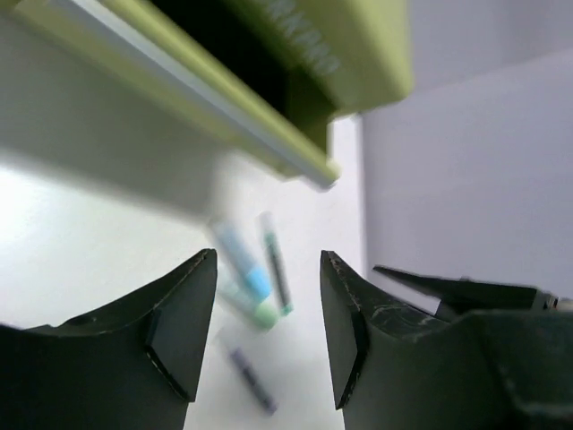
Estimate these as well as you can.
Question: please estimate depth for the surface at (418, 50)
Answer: 69.0 centimetres

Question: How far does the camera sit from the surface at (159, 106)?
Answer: 33.7 centimetres

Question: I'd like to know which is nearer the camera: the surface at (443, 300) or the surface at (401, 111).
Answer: The surface at (443, 300)

